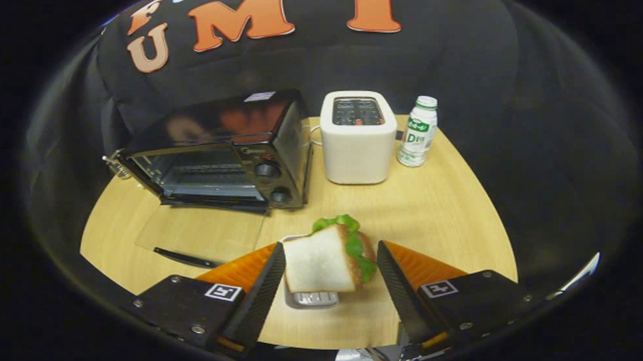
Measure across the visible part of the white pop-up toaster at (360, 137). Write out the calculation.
Actual span ~ 10.9 cm
Endpoints: (322, 137), (395, 137)
Span in the image = 395 - 322 = 73 px
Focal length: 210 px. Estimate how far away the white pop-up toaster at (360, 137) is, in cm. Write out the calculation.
Depth = focal length * actual span / span in the image = 210 * 10.9 / 73 = 31.4 cm
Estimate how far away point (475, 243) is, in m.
0.277
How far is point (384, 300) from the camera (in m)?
0.235
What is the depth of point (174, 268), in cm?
28.4
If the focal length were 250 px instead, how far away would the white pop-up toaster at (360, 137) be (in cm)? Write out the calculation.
Depth = focal length * actual span / span in the image = 250 * 10.9 / 73 = 37.3 cm
